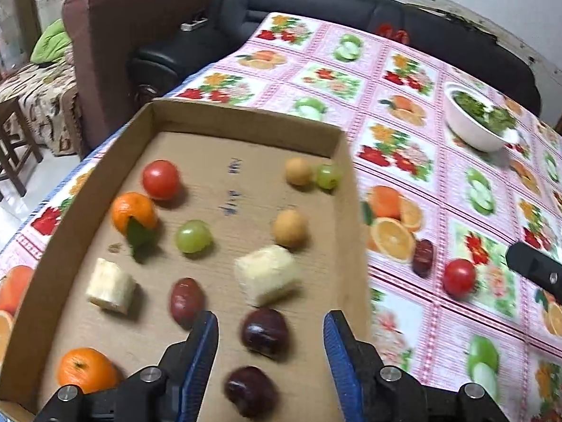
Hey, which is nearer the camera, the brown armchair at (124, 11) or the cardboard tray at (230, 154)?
the cardboard tray
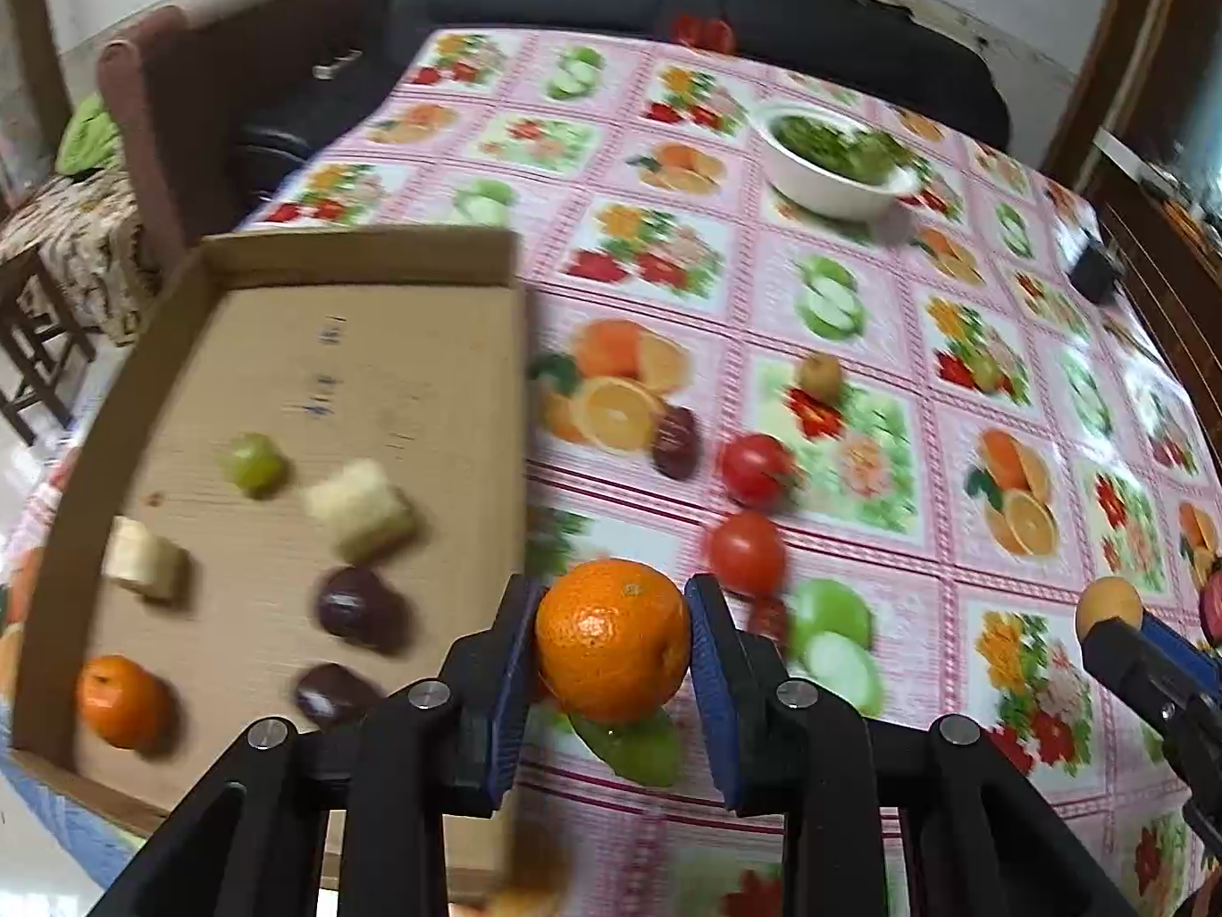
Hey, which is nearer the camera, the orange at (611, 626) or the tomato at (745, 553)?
the orange
